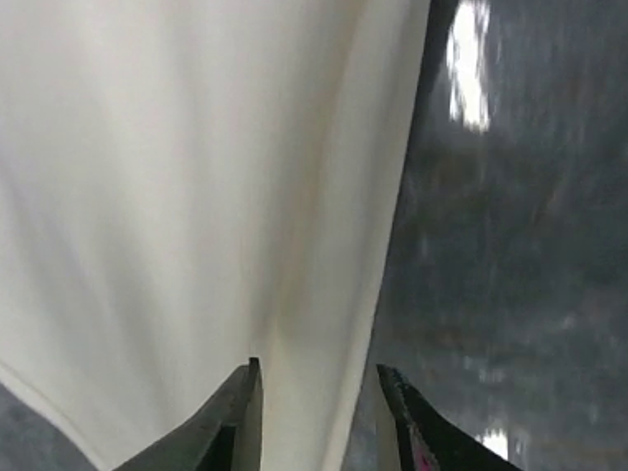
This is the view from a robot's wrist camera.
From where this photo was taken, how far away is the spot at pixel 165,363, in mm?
220

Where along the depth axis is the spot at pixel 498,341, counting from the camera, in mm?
145

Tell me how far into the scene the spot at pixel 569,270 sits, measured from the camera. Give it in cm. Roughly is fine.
13

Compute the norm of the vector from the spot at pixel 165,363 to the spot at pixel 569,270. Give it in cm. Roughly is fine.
14

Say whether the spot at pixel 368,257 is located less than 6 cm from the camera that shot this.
No.

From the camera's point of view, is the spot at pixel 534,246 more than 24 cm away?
No.

